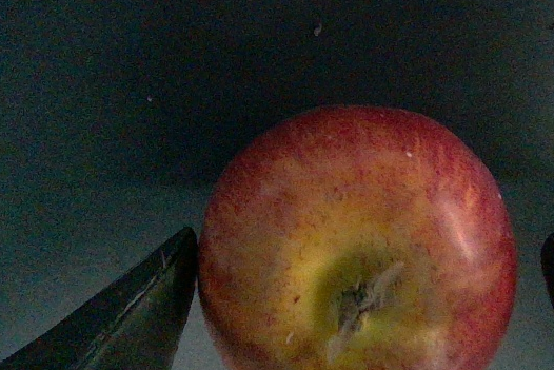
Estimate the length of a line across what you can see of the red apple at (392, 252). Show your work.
Actual span ≈ 6.2 cm
Endpoints: (199, 252), (515, 252)
Span in pixels = 515 − 199 = 316 px
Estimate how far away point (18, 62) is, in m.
0.127
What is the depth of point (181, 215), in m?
0.131
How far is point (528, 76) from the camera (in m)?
0.134
